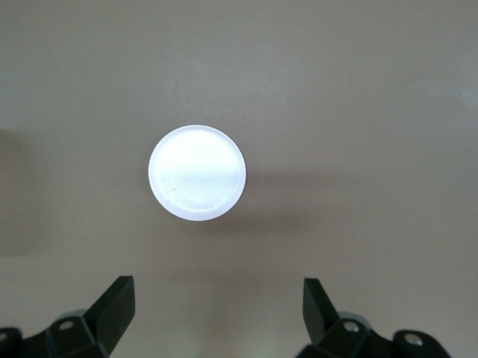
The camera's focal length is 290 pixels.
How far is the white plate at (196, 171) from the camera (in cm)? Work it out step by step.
True size ≈ 18.4 cm
Edges: (149, 173), (245, 173)
Size in pixels = 245 - 149 = 96 px
Depth = focal length * true size / size in pixels = 290 * 18.4 / 96 = 55.6 cm
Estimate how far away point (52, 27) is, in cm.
51.4
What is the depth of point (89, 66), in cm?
52.7
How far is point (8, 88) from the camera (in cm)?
53.0
